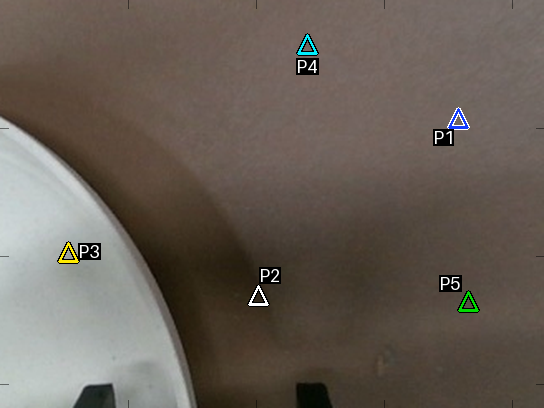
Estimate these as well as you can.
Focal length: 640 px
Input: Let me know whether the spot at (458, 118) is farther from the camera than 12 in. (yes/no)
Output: no
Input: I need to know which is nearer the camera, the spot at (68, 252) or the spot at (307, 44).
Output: the spot at (307, 44)
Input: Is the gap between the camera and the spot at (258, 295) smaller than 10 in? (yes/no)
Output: yes
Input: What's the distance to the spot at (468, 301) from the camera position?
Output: around 5.9 in
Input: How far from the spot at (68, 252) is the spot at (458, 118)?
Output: around 4.5 in
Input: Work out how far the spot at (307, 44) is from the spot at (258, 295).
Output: around 2.6 in
